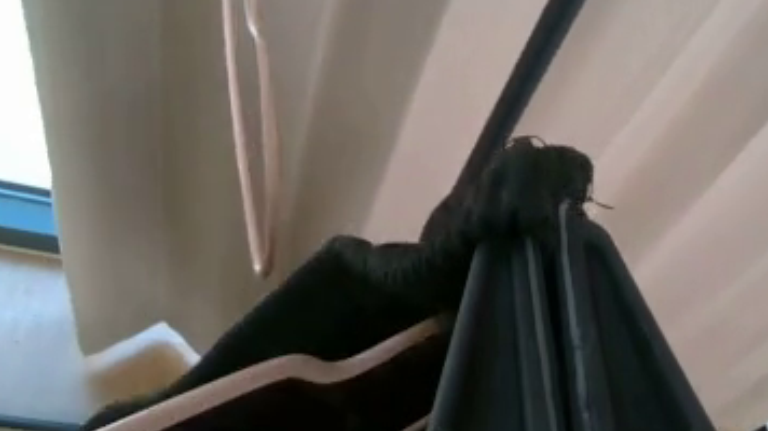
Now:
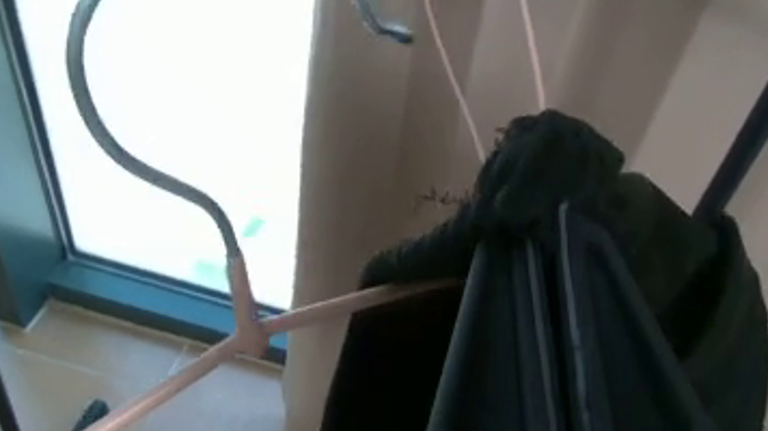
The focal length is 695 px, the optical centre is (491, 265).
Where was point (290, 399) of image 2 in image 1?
[77, 297]
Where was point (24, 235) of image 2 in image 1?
out of view
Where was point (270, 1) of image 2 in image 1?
out of view
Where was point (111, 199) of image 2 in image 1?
out of view
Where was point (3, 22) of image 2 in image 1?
out of view
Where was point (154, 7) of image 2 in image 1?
out of view
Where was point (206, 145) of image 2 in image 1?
out of view
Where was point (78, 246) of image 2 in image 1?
out of view
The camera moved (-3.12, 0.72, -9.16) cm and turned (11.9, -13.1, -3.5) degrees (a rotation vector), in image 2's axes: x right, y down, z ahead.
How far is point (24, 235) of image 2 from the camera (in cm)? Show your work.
In image 1: out of view, so can't triangulate
Estimated depth ≈ 137.8 cm
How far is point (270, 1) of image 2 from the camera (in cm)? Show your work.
In image 1: out of view, so can't triangulate
Estimated depth ≈ 109.5 cm
